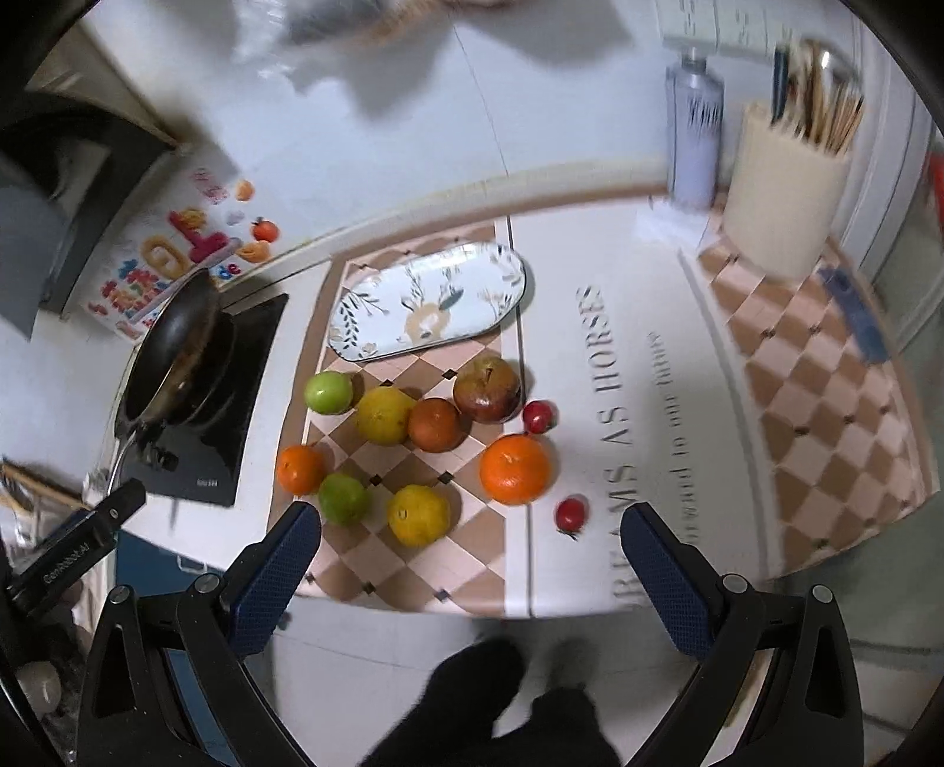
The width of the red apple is 64 millimetres.
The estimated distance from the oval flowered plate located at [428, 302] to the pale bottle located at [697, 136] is 434 millimetres.
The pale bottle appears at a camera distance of 301 millimetres.
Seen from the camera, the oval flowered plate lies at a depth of 467 millimetres.
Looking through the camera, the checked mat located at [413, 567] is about 333 millimetres away.
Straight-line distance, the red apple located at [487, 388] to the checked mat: 191 millimetres.
